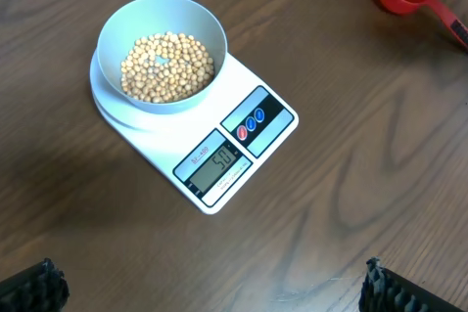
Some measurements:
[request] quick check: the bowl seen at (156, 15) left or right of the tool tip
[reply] Left.
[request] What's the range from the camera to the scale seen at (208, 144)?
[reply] 0.338 meters.
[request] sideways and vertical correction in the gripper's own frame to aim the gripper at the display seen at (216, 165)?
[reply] 0.002 meters right, 0.069 meters down.
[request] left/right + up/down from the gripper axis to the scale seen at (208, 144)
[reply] 0.008 meters left, 0.050 meters down.
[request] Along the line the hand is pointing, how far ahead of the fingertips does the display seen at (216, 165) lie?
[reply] 0.233 meters.
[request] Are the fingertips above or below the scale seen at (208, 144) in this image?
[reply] Below.
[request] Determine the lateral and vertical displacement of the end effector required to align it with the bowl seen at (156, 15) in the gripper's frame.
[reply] 0.061 meters left, 0.074 meters up.
